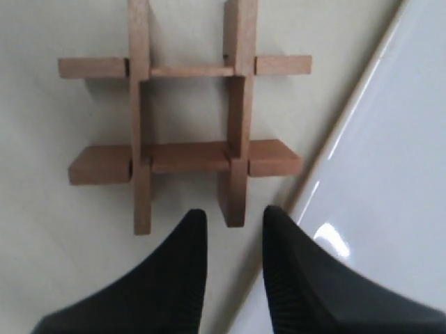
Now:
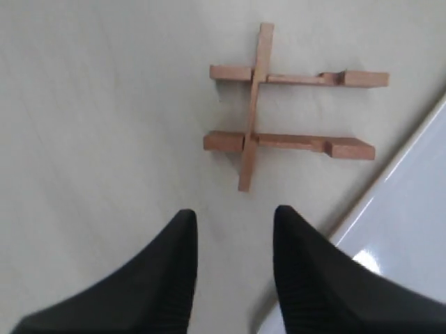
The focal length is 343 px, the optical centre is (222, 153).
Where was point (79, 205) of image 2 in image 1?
out of view
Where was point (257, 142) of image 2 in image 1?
[150, 167]
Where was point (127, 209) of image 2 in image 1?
out of view
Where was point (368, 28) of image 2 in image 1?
out of view
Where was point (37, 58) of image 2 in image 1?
out of view
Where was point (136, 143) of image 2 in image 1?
out of view
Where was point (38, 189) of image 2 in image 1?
out of view
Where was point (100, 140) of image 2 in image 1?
out of view
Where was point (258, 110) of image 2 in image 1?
[148, 115]
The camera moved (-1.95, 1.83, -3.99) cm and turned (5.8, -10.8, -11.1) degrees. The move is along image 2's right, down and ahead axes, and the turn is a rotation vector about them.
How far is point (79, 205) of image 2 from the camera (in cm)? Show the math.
In image 1: out of view, so can't triangulate
Estimated depth: about 18.9 cm
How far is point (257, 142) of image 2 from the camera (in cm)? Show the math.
In image 1: (150, 167)
Lens distortion: small
Corrected for the turn = (150, 167) rotated by (-5.8, 10.8, 11.1) degrees = (210, 193)
Disparity in y = 193 - 142 = 51 px
Pixels from centre = 193 - 153 = 40 px
Depth = (focal length * move down - pixels from centre * move ahead) / disparity = (343 * 1.83 - 40 * (-3.99)) / 51 = (627.69 - (-159.6)) / 51 = 787.29 / 51 = 15.4 cm
